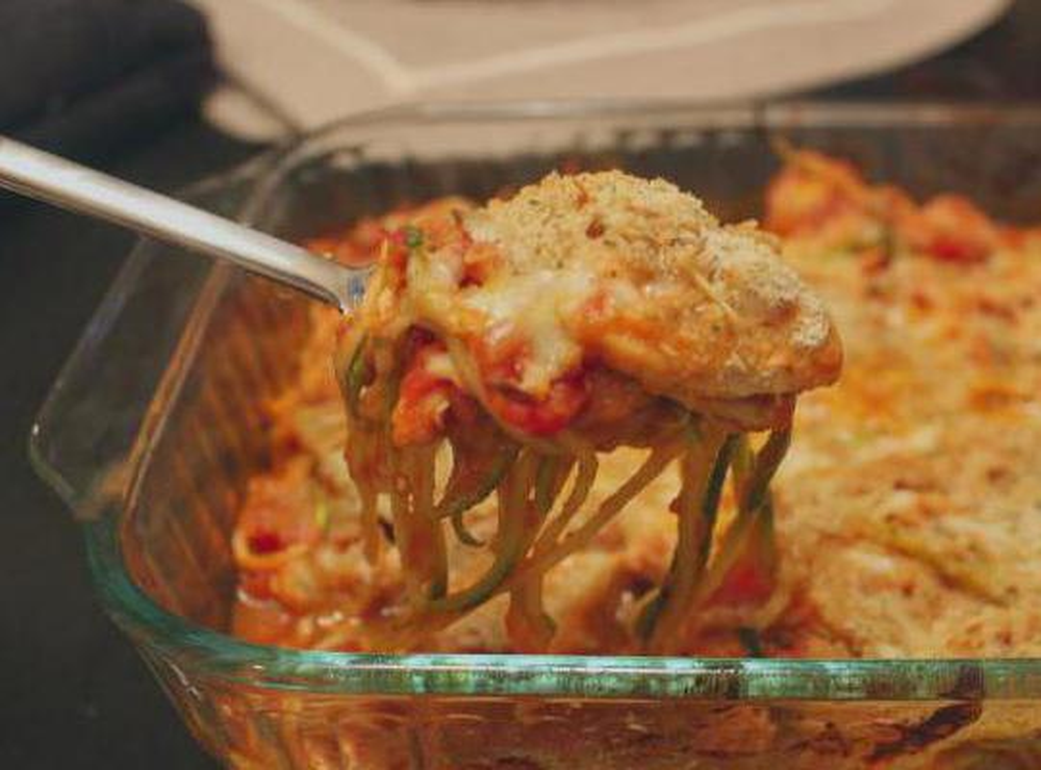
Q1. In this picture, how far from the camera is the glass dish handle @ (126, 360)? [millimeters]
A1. Somewhere near 481 millimeters.

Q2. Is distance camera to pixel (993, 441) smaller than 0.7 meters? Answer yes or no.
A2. Yes.

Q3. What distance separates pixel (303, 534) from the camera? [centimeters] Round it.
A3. Estimated at 49 centimeters.

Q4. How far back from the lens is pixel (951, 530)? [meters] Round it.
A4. Close to 0.46 meters.

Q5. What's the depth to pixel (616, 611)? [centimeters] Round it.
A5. 45 centimeters from the camera.

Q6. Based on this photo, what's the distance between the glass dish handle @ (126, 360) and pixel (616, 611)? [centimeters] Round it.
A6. It comes to 15 centimeters.

